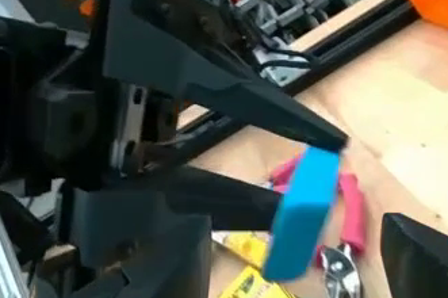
### Can you tell me the distance from the gripper's fingers to the block near (305, 210)? Roughly is fine.
9 mm

